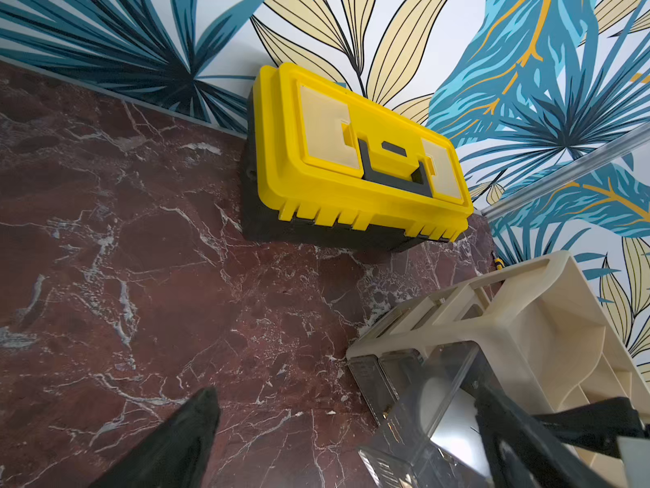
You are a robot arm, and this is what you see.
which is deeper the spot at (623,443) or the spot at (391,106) spot at (391,106)
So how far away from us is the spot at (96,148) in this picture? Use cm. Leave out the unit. 36.1
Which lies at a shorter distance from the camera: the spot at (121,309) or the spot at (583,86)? spot at (121,309)
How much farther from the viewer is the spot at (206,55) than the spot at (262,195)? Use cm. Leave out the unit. 8.7
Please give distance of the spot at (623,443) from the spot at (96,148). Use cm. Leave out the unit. 52.9
